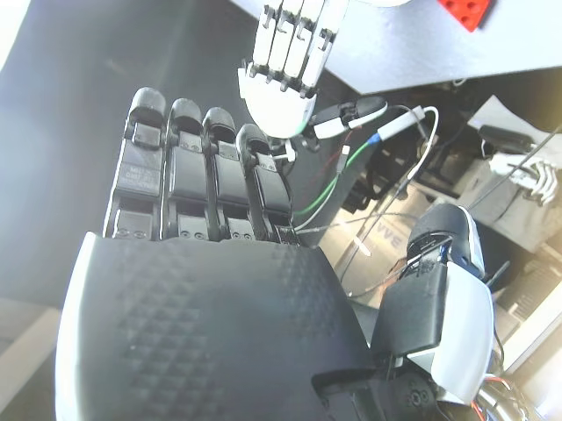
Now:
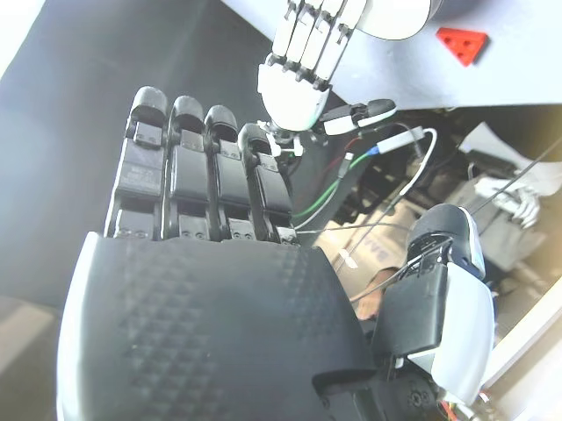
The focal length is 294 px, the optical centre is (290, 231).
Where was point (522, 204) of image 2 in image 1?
[540, 179]
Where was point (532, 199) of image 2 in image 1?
[550, 173]
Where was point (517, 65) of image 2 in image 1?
[528, 24]
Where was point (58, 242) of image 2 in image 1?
[70, 247]
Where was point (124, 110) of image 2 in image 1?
[122, 111]
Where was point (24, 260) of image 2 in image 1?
[39, 267]
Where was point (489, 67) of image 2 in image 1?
[497, 31]
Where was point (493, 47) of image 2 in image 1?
[501, 7]
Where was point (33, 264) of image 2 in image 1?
[48, 270]
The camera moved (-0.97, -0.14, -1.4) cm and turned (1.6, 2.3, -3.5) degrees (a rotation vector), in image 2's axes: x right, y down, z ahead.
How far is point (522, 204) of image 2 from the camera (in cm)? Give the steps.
In image 1: (540, 179)
Lens distortion: too large to triangulate
Estimated depth ≈ 97.7 cm
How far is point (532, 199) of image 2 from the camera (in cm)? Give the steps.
In image 1: (550, 173)
Lens distortion: too large to triangulate
Estimated depth ≈ 95.0 cm
